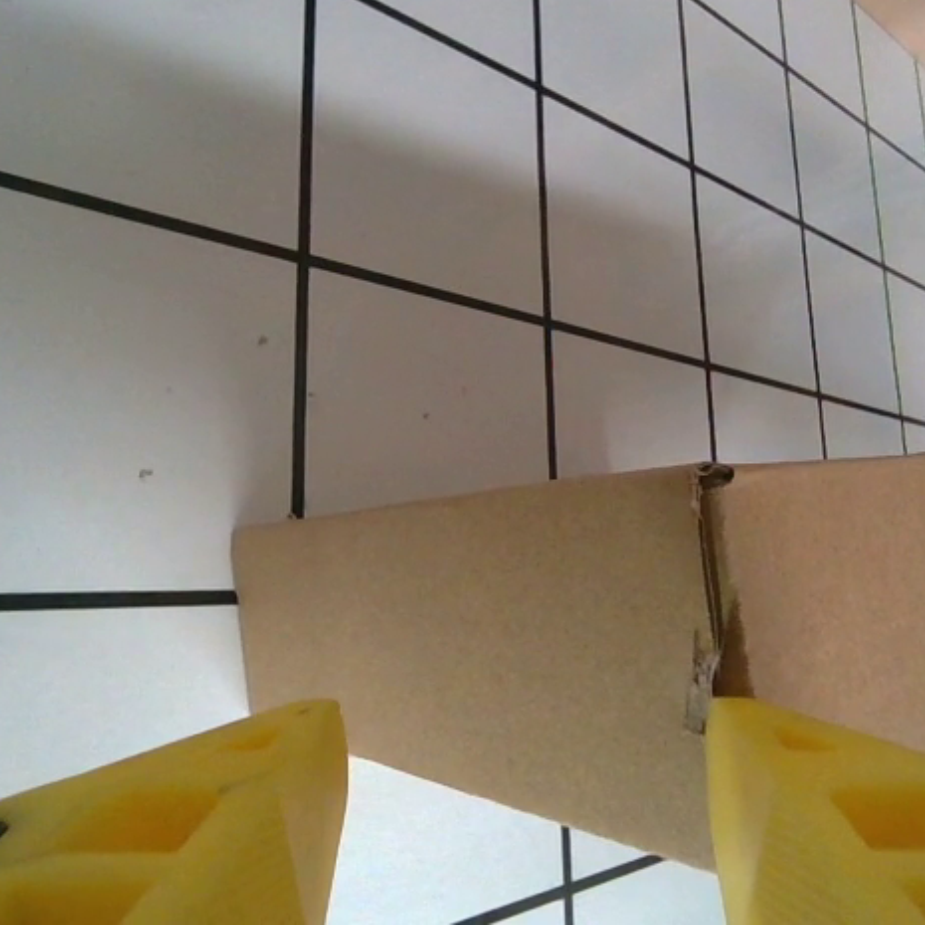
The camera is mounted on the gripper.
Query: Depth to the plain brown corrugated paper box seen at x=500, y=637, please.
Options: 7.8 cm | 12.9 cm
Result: 12.9 cm
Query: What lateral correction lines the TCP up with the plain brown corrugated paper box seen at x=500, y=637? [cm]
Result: left by 0.3 cm
